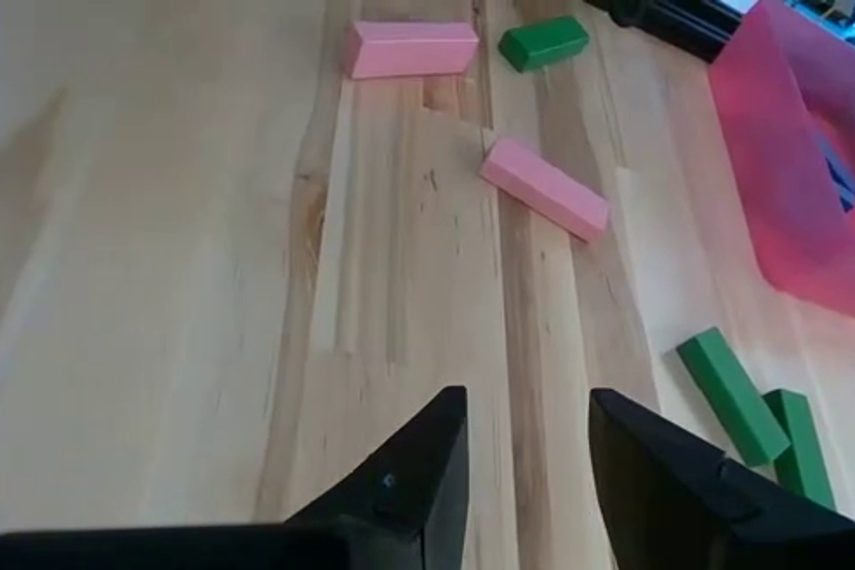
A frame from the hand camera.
Sweeping a ruler's edge bottom-to-top across the picture, which object does it meet first, the green block near (718, 374) or the pink block near (522, 174)? Format: JSON
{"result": "the green block"}

If you're looking at the pink block near (522, 174) in the image and want to look at the green block near (718, 374) next, which way do you shift your gaze, left or right? Format: JSON
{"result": "right"}

Turned a quarter turn counterclockwise, would the pink block near (522, 174) sit above the green block near (718, 374) in the picture? Format: JSON
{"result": "no"}

